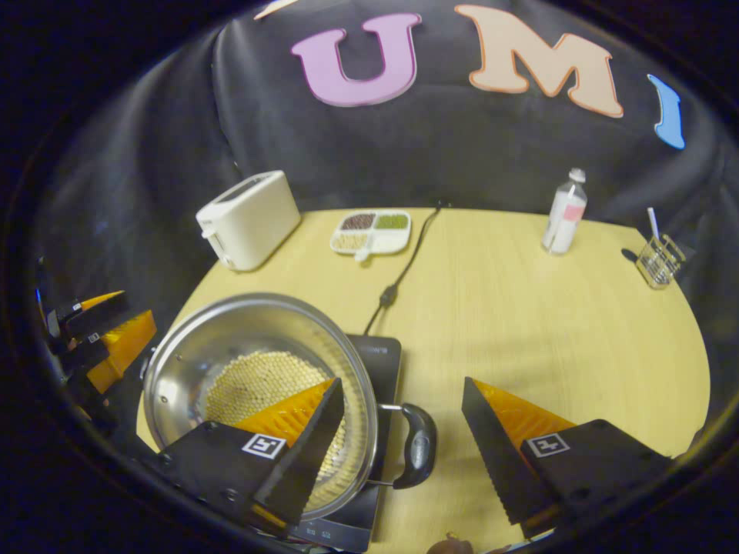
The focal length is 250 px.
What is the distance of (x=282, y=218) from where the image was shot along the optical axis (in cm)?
51.1

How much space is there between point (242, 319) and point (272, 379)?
8.1cm

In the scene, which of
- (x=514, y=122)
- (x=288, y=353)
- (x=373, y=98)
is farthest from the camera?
(x=373, y=98)

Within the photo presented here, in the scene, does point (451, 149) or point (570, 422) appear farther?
point (451, 149)

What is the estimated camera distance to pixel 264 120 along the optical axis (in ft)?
1.573

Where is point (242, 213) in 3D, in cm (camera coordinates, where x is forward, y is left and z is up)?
(39.1, 23.2, 12.8)

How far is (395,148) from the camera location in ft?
1.605

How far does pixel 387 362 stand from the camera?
0.240 meters

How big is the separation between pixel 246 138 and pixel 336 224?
0.403 m

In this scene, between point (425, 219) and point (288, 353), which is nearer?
point (288, 353)

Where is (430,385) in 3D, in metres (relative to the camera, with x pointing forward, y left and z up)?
(0.261, -0.069, -0.146)

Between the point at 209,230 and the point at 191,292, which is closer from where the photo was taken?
the point at 209,230

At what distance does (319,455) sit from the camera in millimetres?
83

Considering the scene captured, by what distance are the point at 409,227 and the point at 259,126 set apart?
20.14 inches

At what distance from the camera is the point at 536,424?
70 mm

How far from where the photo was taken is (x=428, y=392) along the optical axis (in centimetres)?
25.5

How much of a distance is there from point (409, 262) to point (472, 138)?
13.55 inches

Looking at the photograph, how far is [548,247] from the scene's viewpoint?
391 mm

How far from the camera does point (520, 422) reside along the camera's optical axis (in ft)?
0.244

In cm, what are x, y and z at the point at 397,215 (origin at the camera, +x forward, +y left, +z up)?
(53.1, -5.9, 15.4)

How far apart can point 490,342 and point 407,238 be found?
0.870 feet

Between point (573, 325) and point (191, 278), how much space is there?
2.609ft

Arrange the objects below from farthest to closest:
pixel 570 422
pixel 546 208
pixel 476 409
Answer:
pixel 546 208, pixel 476 409, pixel 570 422
